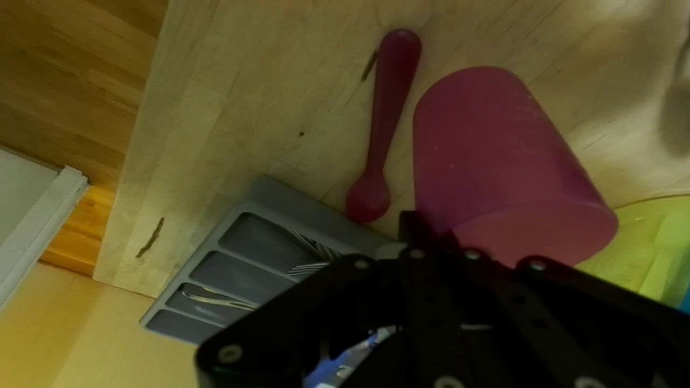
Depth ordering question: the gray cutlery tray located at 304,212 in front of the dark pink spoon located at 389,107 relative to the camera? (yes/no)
no
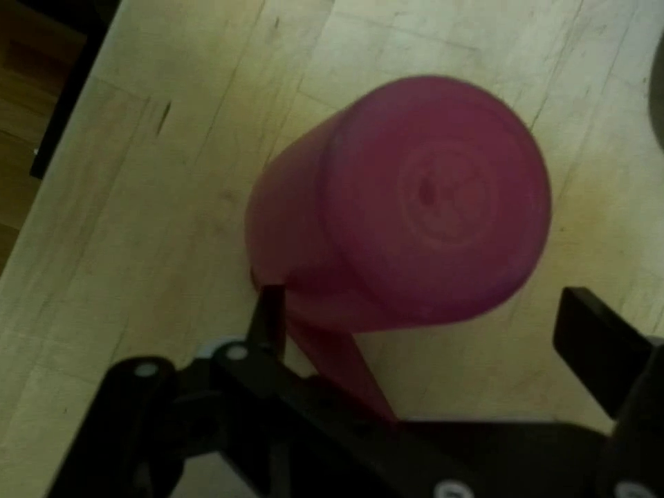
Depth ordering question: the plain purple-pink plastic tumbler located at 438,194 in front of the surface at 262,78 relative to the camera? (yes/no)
yes
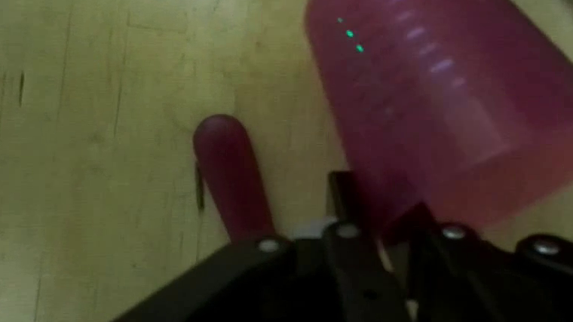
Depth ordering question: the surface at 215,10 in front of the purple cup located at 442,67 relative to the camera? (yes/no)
no
